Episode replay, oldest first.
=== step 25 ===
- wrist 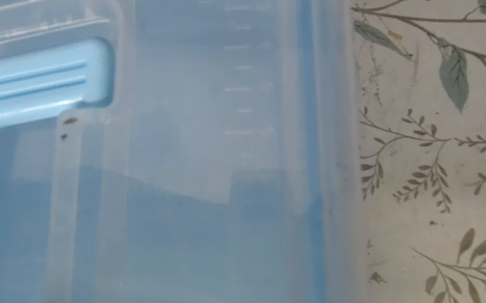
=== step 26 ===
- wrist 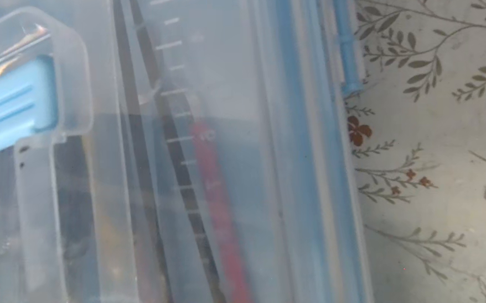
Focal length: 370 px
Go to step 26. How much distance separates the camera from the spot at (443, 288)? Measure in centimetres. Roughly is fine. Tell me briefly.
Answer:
Around 19 centimeters.
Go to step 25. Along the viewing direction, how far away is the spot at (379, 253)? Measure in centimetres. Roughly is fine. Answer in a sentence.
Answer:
It's 21 centimeters away.
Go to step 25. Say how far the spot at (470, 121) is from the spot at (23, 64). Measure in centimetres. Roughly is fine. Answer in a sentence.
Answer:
That's roughly 22 centimeters.
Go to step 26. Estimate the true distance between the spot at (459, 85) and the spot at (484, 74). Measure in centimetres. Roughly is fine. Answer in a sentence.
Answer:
They're about 1 centimeter apart.
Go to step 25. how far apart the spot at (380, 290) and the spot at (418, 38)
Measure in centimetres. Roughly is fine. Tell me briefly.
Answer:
About 13 centimeters, straight-line.
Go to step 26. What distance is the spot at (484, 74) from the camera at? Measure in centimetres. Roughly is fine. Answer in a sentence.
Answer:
The depth is 18 centimeters.
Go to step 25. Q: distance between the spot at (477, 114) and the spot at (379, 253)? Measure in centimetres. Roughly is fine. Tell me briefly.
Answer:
Roughly 9 centimeters in a straight line.
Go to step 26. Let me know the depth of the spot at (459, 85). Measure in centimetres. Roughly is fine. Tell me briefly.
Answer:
18 centimeters or so.
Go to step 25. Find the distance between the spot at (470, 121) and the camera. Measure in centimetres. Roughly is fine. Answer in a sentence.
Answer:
Its depth is about 22 centimeters.
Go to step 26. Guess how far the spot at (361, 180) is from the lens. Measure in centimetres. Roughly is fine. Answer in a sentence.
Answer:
It's about 20 centimeters away.
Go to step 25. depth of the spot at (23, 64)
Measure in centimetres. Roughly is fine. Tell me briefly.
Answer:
Roughly 10 centimeters.
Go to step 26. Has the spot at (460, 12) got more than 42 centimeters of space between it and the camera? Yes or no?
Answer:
no
